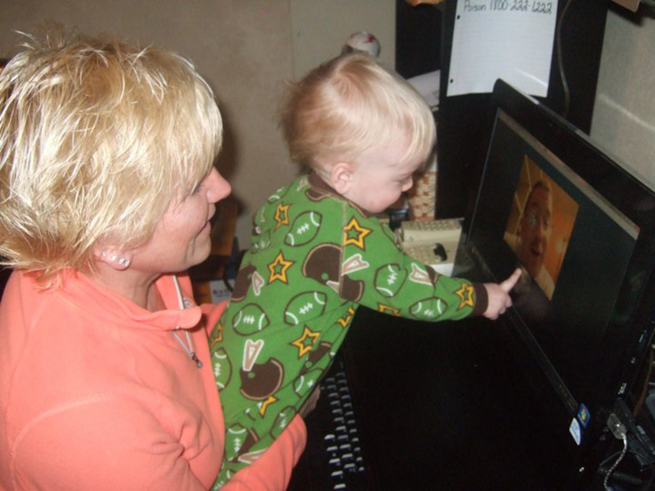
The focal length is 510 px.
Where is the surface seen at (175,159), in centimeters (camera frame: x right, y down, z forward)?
(-18, -10, 58)

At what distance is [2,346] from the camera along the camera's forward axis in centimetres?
59

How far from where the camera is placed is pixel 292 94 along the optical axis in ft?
3.15

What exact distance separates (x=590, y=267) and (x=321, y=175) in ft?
1.64

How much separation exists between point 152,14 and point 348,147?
1003mm

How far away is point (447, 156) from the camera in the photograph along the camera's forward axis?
1.14 m

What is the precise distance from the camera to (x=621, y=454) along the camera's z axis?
65 cm

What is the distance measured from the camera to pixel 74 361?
1.84ft

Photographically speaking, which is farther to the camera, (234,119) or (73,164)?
(234,119)

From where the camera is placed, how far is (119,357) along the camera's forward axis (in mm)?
609

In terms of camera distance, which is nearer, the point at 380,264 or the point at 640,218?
the point at 640,218

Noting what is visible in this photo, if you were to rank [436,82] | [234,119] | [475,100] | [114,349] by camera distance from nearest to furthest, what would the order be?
[114,349]
[475,100]
[436,82]
[234,119]

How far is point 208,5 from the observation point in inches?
59.7

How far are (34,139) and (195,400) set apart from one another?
42cm

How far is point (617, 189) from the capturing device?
0.52 m

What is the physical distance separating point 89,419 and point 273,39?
1.33 metres

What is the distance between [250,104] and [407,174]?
95cm

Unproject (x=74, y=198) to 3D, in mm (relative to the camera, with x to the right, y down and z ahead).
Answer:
(-274, -51, 550)

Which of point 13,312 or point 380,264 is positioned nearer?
point 13,312

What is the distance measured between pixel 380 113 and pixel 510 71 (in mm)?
319

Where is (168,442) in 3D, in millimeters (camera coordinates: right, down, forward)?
(-193, 239, 617)

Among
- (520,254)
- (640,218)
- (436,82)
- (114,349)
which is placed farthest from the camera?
(436,82)

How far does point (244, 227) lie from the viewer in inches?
78.7
